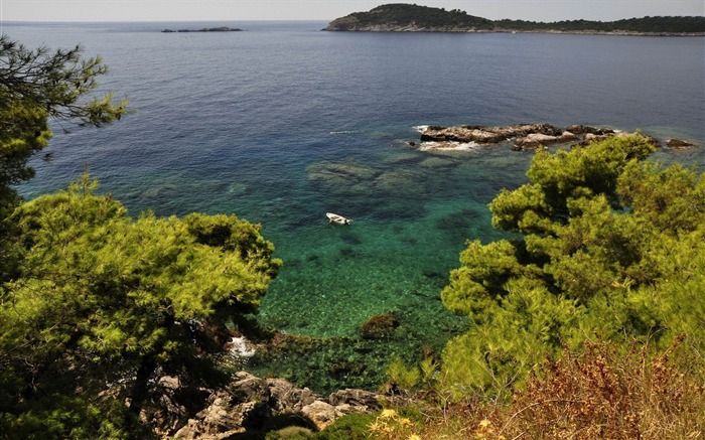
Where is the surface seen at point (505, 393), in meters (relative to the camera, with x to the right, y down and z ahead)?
(3.36, 3.82, 8.56)

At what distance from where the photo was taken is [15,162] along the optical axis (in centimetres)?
1571

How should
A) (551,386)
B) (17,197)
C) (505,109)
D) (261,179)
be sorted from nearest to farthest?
(551,386), (17,197), (261,179), (505,109)

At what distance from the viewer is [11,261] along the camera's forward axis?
9.76 meters

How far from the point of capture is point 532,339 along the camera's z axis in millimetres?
10508

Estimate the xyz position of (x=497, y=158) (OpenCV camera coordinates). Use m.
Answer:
(20.04, -8.52, 53.88)

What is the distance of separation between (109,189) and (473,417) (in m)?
46.1

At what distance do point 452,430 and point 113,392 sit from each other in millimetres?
12952

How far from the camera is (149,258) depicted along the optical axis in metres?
14.4

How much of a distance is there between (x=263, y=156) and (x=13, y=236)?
4429 centimetres

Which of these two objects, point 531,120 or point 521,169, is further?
point 531,120

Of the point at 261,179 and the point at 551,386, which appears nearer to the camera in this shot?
the point at 551,386

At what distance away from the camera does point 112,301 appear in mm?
12805

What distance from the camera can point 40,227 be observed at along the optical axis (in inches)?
598

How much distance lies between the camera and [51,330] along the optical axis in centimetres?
1112

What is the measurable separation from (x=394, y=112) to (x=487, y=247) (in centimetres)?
6111

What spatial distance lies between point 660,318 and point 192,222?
19488 millimetres

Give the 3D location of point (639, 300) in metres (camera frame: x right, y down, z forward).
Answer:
(8.11, 2.28, 10.99)

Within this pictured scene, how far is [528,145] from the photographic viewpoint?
57719mm

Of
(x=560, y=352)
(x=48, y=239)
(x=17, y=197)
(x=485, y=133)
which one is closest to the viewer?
(x=560, y=352)

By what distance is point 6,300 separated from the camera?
1073cm

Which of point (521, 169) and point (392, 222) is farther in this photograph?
point (521, 169)

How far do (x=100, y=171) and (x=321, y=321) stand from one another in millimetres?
37070
